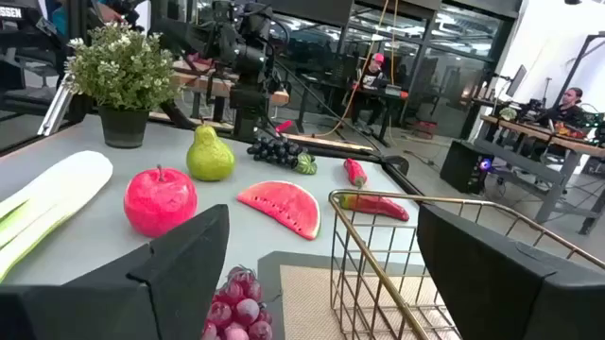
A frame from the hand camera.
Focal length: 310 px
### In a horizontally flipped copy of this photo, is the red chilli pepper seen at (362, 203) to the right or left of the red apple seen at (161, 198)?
left

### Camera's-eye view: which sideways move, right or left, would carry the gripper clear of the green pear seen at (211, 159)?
right

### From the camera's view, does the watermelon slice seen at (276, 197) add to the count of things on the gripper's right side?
no

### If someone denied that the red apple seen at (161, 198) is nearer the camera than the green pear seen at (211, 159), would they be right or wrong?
wrong

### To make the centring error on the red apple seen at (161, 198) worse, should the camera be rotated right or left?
right

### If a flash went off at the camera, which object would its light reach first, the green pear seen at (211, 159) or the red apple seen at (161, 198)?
the red apple

